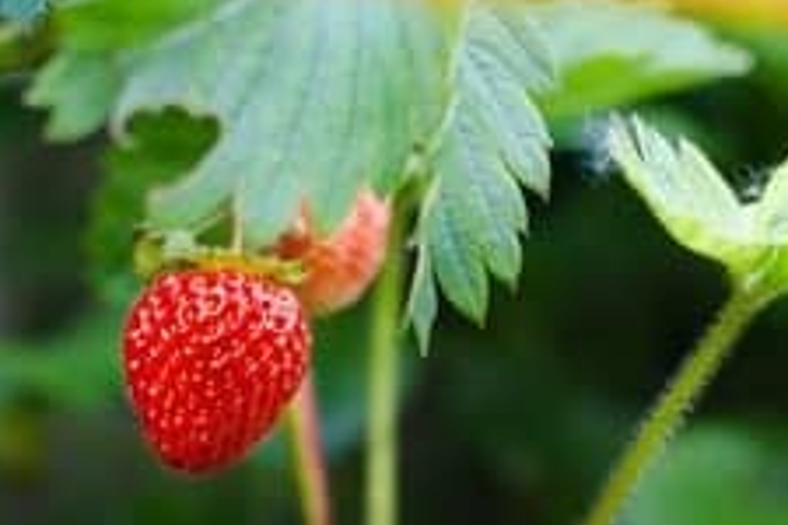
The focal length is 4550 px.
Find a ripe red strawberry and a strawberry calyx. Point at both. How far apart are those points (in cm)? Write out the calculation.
Ripe red strawberry: at (211, 362), depth ≈ 38.9 cm
Strawberry calyx: at (208, 257), depth ≈ 39.9 cm
Gap across the image ≈ 0.9 cm
Depth gap = 39.9 − 38.9 = 1.0 cm
Straight-line distance = √(gap across the image² + depth gap²) = √(0.9² + 1.0²) = 1.3 cm
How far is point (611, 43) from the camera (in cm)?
44.2
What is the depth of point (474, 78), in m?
0.384
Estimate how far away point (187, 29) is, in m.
0.403
